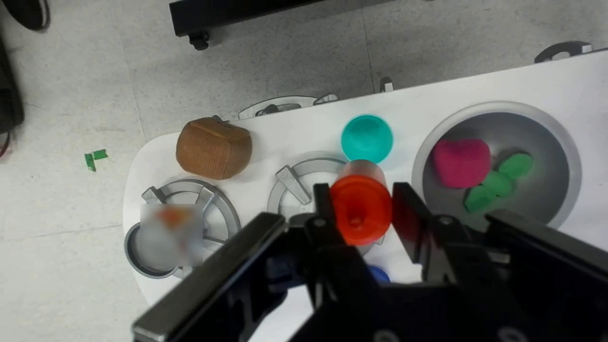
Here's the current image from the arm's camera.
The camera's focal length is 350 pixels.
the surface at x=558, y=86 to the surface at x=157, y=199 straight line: 0.459 m
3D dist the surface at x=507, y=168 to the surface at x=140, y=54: 0.877 m
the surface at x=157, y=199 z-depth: 0.424 m
